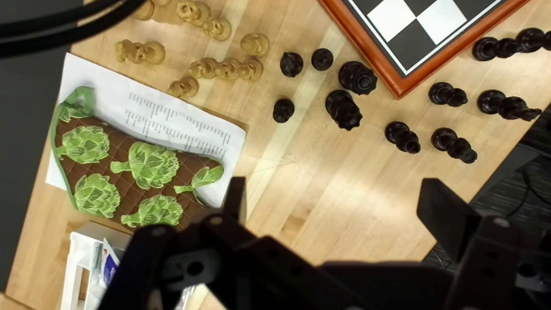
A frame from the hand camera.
How do the table located at <301, 196> and the point at <418, 90> compare, which is closer to the camera?
It looks like the point at <418, 90> is nearer.

What's the depth of the point at <242, 144> in this frame?
Maybe 0.449 m.

Tell me which of the point at <452, 224> and the point at <487, 125> sits nearer to the lens.
Pretty sure it's the point at <452, 224>.

I need to know if the mitt located at <148, 165> is closer than 1 m to the camera. Reply YES or NO.
YES

How far is the point at <242, 144> away from the table located at <301, 196>?
Looks like 0.117 m.

What's the distance to the point at <538, 161> from the camera position?
The point at <538, 161> sits about 1.344 m away.

What's the depth to the point at <63, 164>?
About 0.468 m.

